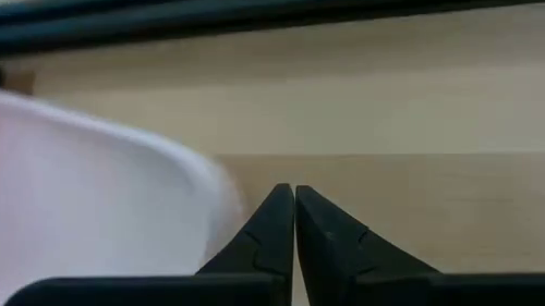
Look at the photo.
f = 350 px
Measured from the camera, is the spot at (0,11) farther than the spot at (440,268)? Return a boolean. true
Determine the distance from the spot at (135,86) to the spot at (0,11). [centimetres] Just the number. 7.9
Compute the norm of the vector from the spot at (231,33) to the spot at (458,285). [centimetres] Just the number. 14.2
